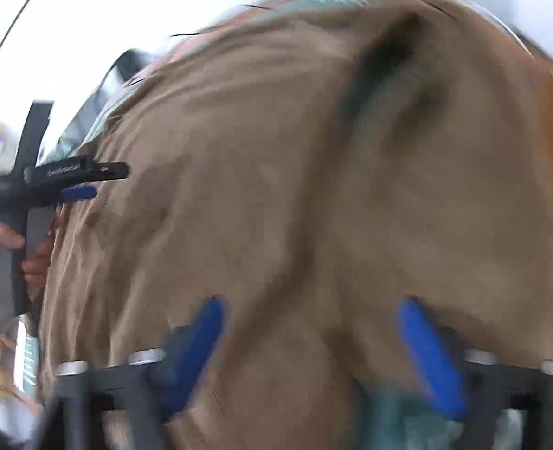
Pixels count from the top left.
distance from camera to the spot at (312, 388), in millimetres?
147 millimetres
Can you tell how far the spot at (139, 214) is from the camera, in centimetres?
30.5 centimetres
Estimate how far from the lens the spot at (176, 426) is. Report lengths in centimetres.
16.9 centimetres
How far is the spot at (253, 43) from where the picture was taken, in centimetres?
38.9 centimetres
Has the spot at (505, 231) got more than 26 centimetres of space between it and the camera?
no
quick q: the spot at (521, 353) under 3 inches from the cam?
no
